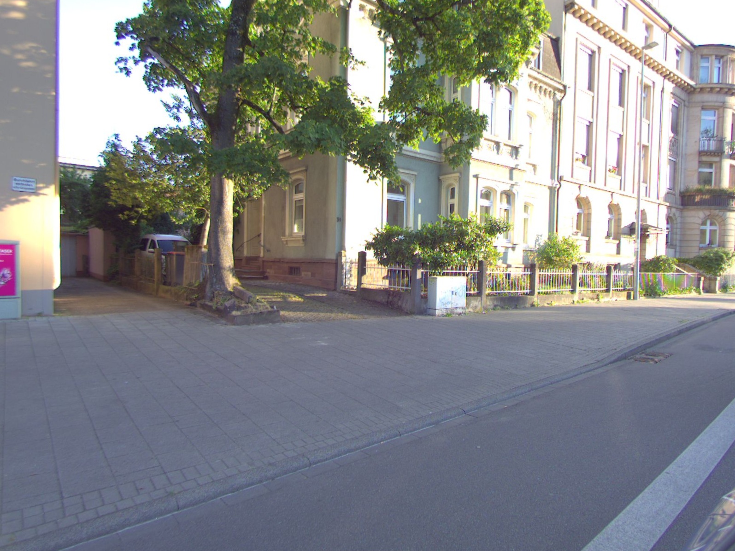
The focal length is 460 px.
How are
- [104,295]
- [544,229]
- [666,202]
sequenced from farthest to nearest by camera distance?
[666,202] → [544,229] → [104,295]

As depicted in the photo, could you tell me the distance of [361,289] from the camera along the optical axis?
43.5 feet

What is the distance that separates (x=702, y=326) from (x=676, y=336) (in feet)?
8.38

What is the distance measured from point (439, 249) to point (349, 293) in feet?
10.2

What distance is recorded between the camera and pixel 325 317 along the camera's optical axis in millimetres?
10173

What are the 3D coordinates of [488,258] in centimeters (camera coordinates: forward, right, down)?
(1483, 394, -53)

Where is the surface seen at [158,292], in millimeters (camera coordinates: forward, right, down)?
(13832, -6299, 504)

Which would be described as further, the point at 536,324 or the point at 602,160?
the point at 602,160

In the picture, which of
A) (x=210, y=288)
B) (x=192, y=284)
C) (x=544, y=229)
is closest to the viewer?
(x=210, y=288)

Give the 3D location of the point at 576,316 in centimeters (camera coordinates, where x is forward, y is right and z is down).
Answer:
(1209, 553, 105)

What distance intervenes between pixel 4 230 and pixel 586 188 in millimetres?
23532

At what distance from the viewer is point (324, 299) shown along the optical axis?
1258cm

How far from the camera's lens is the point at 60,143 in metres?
9.21

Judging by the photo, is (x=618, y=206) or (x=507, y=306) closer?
(x=507, y=306)

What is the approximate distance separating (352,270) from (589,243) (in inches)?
631

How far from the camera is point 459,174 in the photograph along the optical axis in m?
16.3

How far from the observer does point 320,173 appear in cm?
1512

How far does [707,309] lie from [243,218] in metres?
17.9

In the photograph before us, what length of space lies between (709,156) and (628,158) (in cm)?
1026

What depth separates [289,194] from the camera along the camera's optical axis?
1686 centimetres

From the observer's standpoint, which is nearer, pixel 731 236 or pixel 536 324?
pixel 536 324

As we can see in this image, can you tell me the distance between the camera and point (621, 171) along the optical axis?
2624 centimetres

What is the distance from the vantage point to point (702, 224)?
103 ft
